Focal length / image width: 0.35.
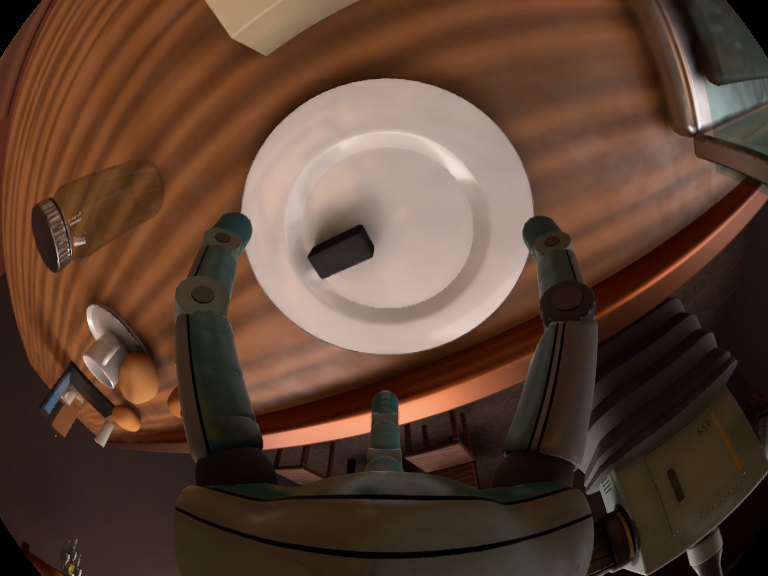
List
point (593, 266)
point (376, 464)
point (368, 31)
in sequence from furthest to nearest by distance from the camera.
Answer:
point (593, 266) → point (368, 31) → point (376, 464)

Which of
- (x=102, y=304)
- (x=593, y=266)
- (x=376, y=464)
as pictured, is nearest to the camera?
(x=376, y=464)

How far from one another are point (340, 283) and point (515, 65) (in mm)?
256

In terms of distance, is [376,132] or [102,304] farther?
[102,304]

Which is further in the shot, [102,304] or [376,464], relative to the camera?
[102,304]

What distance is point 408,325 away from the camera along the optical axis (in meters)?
0.27

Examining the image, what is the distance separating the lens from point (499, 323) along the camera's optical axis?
287 millimetres

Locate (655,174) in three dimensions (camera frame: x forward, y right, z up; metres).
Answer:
(0.178, 0.315, 0.132)

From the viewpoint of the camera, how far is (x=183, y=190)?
0.677ft

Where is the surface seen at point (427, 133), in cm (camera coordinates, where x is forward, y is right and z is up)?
(17.5, 3.2, 11.4)

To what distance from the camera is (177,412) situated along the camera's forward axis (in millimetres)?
287

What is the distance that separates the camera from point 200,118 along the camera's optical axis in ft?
0.56

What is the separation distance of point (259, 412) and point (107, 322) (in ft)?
1.13

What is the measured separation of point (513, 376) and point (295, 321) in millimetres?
252

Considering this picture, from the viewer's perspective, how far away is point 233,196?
8.41 inches

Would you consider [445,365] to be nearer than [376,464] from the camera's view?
No

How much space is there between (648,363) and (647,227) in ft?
0.70

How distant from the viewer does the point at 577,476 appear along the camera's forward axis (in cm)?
322.8

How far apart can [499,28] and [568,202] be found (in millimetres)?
173

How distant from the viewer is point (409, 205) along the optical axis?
215 millimetres

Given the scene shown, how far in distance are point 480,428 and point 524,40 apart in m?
2.90

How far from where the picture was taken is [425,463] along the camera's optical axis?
5.801 ft

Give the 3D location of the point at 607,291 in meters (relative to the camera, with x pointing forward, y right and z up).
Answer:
(0.238, 0.260, -0.004)
